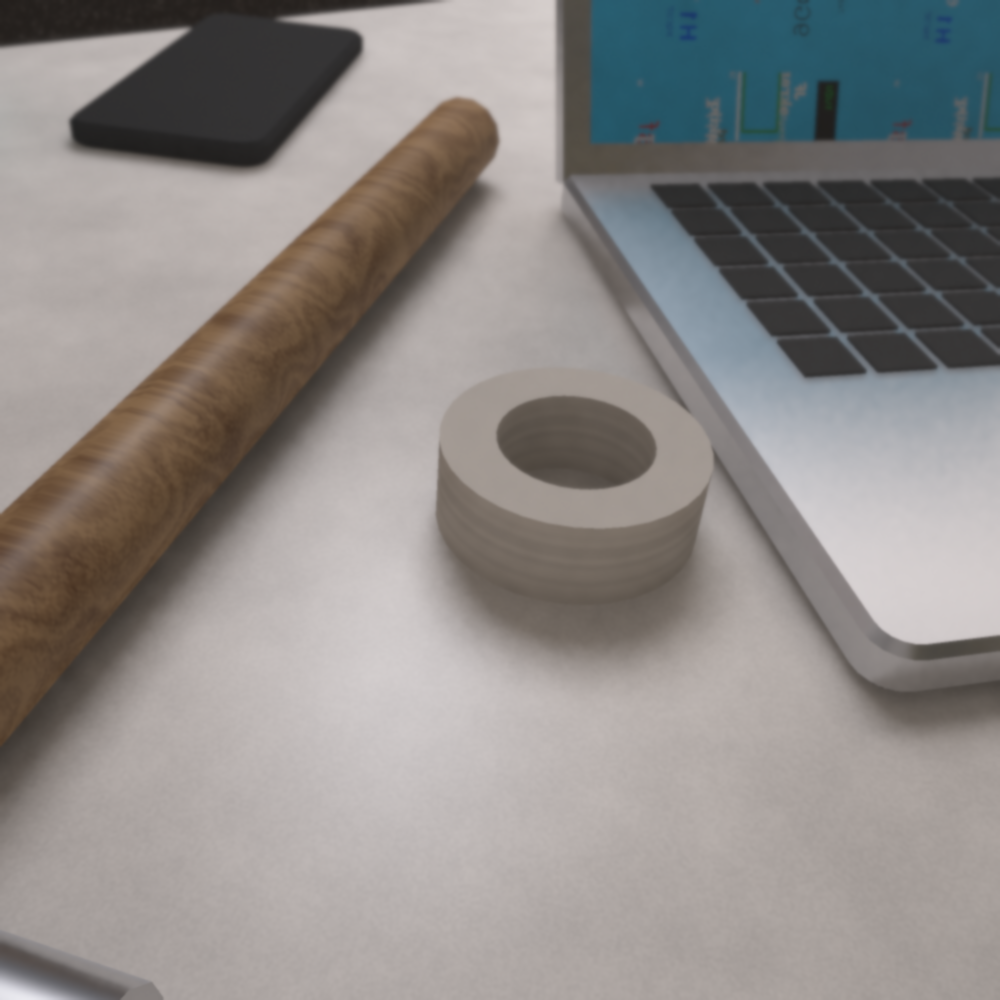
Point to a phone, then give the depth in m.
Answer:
[220,91], 0.389 m

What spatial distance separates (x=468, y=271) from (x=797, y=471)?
126 millimetres

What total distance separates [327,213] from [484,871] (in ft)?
0.59

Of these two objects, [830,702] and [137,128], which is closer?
[830,702]

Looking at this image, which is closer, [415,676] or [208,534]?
[415,676]

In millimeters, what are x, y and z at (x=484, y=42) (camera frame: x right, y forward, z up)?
(-7, 487, 204)

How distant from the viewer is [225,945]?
0.15 metres

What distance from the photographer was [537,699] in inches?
7.39

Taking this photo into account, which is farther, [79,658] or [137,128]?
[137,128]

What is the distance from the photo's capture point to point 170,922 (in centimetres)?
15.1

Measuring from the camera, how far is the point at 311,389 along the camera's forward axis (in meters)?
0.26

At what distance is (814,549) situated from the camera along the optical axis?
20.8 centimetres

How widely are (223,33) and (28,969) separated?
1.335ft

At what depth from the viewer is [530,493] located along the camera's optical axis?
0.20 meters

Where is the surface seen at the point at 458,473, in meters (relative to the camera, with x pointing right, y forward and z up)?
(-0.008, 0.205, 0.005)

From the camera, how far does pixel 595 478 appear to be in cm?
23.9

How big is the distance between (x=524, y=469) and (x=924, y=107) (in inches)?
8.75

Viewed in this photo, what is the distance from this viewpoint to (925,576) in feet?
0.66
